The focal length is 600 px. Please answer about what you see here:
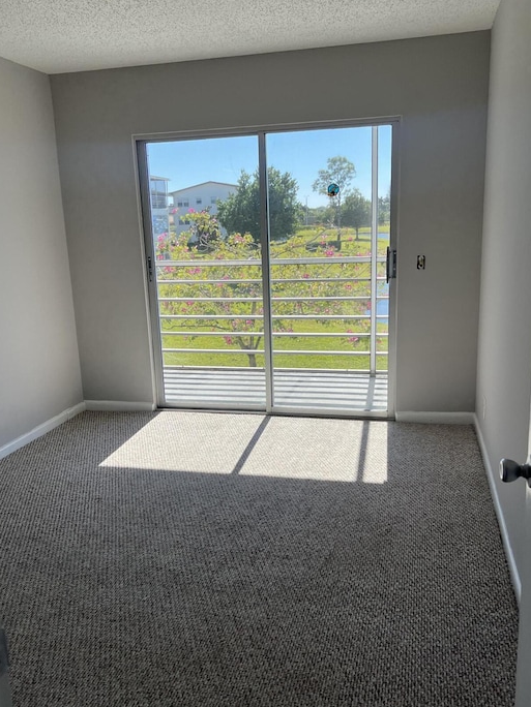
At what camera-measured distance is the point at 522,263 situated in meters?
2.43

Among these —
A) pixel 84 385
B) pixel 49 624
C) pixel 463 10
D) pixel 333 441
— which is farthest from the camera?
pixel 84 385

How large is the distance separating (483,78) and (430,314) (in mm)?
1553

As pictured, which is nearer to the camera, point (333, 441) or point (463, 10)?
point (463, 10)

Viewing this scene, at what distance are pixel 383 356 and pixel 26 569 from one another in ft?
11.9

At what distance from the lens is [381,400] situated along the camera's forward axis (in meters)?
4.86

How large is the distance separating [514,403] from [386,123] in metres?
2.42

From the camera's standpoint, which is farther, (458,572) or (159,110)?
(159,110)

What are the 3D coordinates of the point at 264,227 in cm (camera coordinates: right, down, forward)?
(-1, -93, 444)

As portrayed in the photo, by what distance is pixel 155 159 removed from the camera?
455 cm

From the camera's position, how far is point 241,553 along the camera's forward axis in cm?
271

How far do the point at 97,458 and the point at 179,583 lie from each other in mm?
1598

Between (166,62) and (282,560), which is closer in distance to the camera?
(282,560)

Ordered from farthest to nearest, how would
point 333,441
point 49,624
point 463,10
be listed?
point 333,441 > point 463,10 > point 49,624

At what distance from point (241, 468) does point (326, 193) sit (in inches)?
83.4

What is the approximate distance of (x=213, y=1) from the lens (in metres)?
3.09

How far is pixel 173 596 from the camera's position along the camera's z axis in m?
2.40

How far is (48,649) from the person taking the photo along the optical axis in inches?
82.9

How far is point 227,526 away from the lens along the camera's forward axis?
9.70 ft

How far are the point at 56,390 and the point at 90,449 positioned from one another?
759mm

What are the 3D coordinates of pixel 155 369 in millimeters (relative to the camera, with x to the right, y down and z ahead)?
(-885, 131, 4811)

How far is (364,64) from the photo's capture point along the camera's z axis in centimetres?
404

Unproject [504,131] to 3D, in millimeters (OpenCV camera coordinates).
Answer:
(1204, -1118, 3076)
